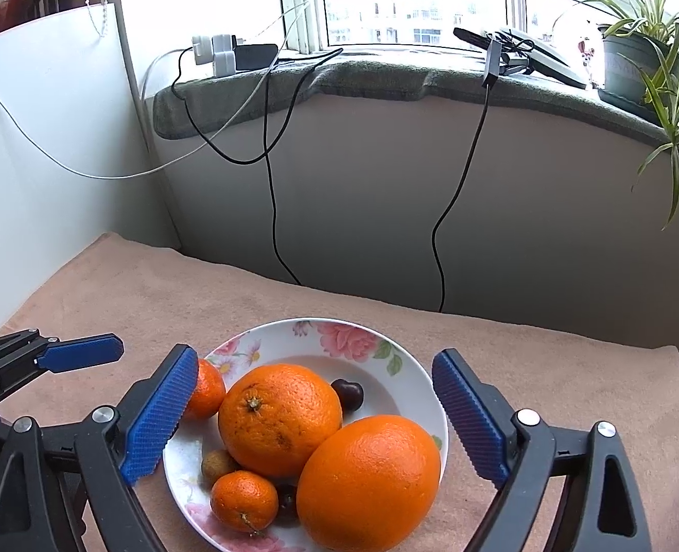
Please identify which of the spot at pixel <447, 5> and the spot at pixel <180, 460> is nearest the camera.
spot at pixel <180, 460>

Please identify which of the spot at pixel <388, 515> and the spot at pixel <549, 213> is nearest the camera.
spot at pixel <388, 515>

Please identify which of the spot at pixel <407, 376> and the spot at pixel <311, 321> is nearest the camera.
spot at pixel <407, 376>

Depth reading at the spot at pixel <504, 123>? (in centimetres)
27.0

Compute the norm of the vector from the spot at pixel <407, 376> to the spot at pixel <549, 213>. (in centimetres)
26.5

